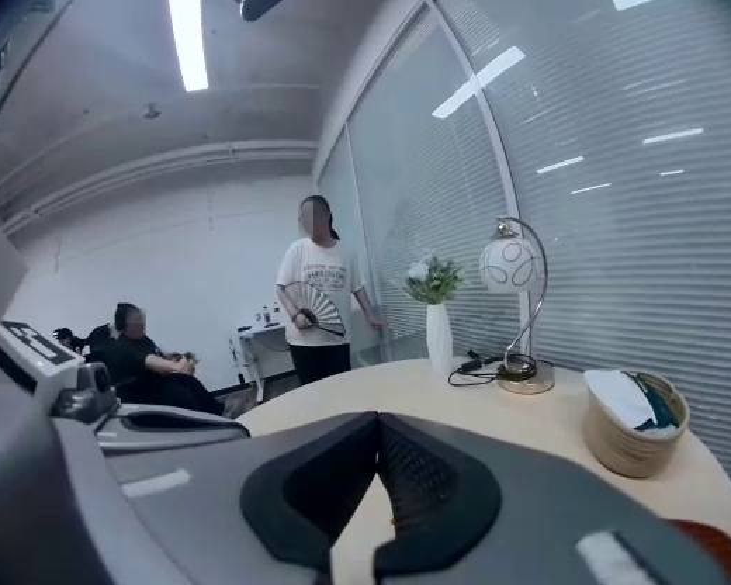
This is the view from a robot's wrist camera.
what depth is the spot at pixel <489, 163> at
approx. 60.0cm
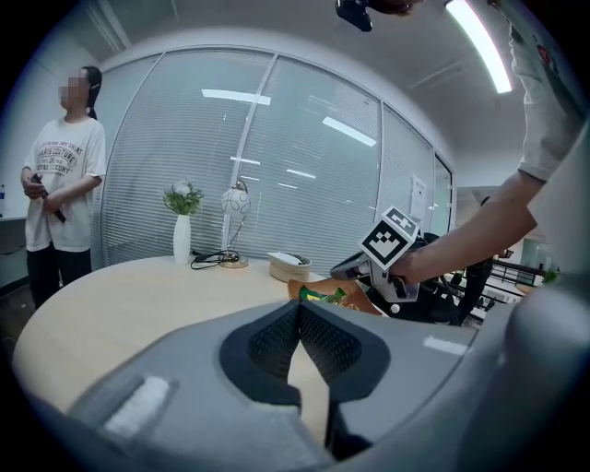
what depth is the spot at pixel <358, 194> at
approx. 100.1cm
